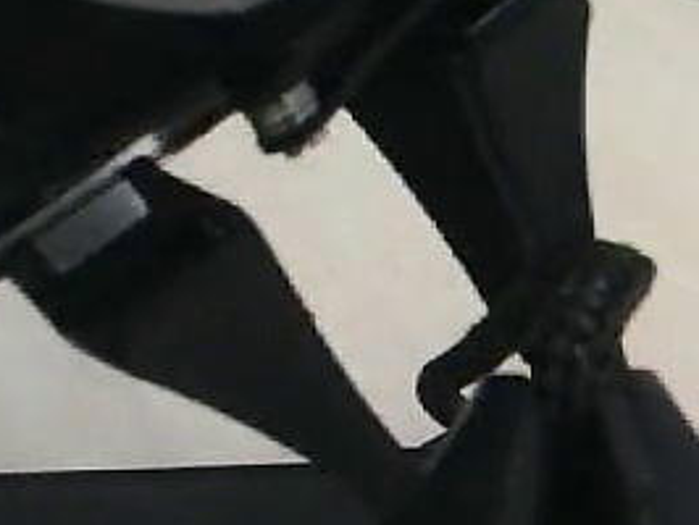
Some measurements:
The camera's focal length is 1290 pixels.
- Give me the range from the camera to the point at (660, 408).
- 10.6 cm
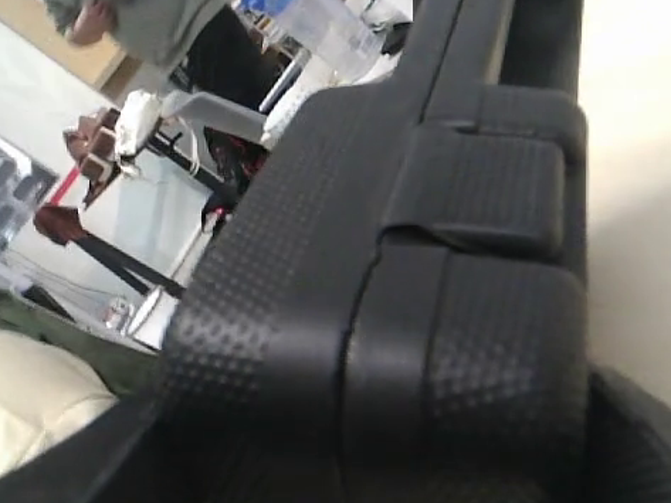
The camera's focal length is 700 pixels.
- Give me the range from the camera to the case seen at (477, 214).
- 9.5 cm
